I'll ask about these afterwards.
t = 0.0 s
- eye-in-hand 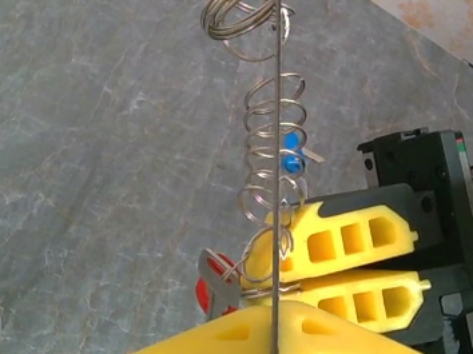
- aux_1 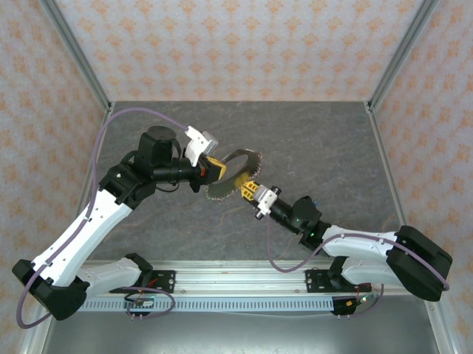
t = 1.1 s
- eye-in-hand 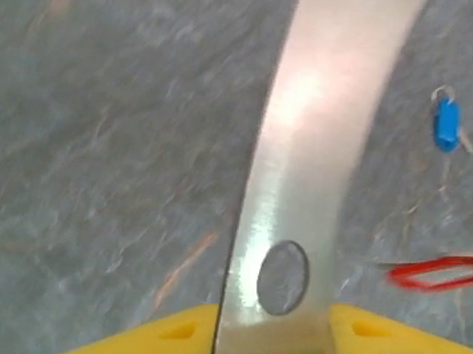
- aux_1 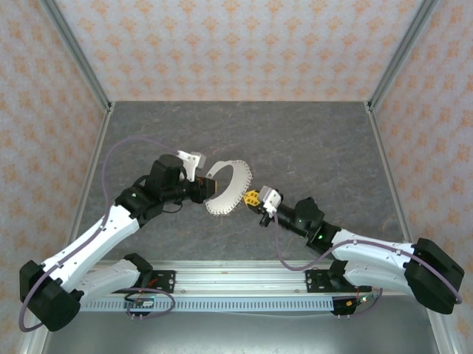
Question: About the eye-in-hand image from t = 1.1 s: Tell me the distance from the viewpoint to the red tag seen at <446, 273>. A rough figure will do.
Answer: Estimated at 0.39 metres.

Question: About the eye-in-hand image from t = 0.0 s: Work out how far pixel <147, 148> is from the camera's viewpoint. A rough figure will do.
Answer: Estimated at 0.48 metres.

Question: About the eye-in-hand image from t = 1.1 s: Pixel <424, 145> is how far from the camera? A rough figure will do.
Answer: 0.42 metres from the camera.

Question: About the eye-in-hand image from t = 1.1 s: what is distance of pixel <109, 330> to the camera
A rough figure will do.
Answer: The depth is 0.28 metres.

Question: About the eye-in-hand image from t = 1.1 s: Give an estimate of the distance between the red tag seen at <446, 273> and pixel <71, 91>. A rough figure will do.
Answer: I'd say 0.29 metres.

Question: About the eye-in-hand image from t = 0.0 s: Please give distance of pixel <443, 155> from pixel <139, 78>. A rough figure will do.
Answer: I get 0.38 metres.

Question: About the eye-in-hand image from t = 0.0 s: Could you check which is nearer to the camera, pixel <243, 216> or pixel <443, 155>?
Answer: Pixel <443, 155>, I think.

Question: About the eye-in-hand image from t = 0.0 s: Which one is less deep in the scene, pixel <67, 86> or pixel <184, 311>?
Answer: I'd say pixel <184, 311>.

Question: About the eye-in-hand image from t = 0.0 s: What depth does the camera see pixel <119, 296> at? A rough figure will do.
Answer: Its depth is about 0.41 metres.

